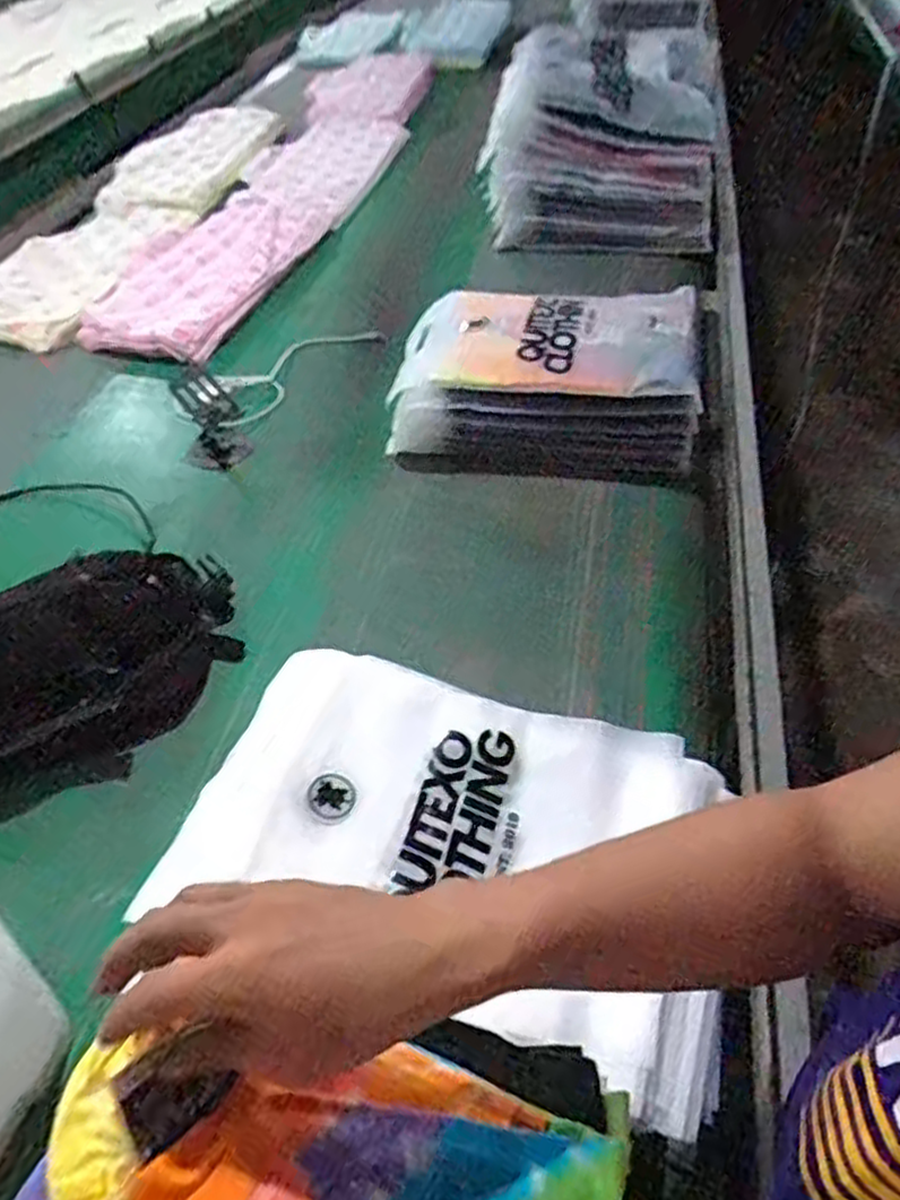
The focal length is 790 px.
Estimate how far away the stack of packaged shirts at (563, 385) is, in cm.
96.6
